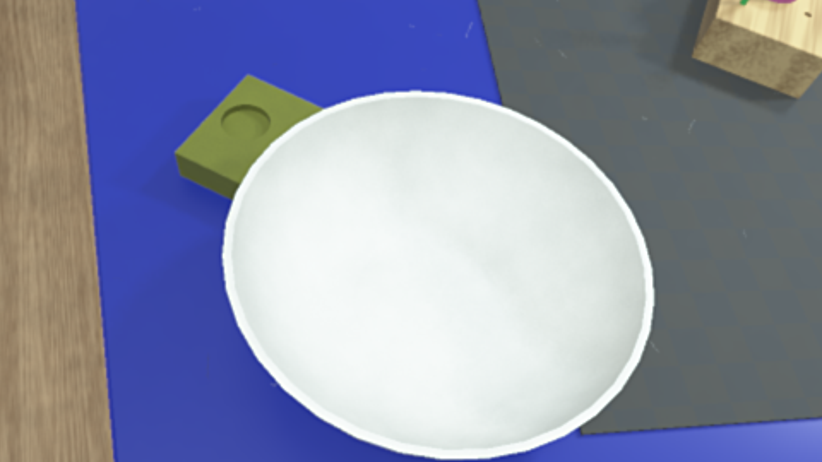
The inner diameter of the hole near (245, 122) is 2.4cm.
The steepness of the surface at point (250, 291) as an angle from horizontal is 64 degrees.
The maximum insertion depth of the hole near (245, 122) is 0.4cm.
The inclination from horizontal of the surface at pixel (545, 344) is 32 degrees.
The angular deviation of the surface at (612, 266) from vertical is 28 degrees.
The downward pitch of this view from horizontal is 54 degrees.
